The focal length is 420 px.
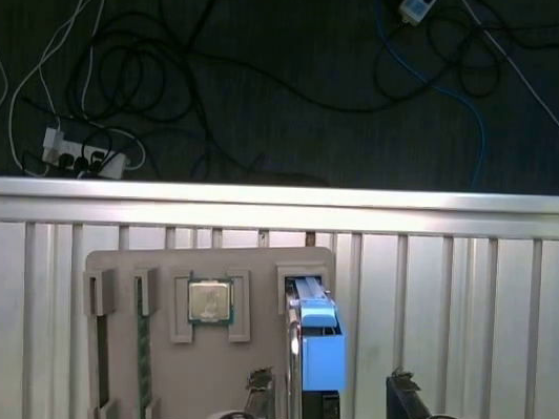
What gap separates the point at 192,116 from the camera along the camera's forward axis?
1.186 meters

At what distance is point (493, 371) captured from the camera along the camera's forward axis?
352 mm

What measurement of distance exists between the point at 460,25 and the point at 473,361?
1126 mm

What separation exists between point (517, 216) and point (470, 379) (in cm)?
14.8

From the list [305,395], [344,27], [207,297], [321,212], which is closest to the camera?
[305,395]

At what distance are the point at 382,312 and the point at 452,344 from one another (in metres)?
0.068

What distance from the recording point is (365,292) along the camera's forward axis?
35.4 centimetres

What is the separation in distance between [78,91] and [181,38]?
1.079ft

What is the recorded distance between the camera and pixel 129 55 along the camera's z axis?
46.96 inches

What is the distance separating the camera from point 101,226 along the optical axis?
0.355 m

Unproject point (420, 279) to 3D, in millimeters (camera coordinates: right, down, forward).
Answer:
(122, 61, 354)

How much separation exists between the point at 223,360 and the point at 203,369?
0.060ft

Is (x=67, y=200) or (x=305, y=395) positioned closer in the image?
(x=305, y=395)

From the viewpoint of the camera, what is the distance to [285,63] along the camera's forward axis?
1187 mm

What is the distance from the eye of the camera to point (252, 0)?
1.187 metres

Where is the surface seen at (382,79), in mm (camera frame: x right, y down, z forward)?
(295, -370, 1190)

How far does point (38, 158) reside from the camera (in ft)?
3.901

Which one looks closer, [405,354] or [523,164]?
[405,354]

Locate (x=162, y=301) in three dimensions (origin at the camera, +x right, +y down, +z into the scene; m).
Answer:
(-0.097, 0.077, 0.342)

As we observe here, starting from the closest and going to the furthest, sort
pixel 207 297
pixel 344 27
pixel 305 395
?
pixel 305 395, pixel 207 297, pixel 344 27

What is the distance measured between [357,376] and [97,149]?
104.4 centimetres

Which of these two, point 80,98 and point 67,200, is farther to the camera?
point 80,98

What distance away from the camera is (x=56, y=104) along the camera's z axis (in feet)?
3.926
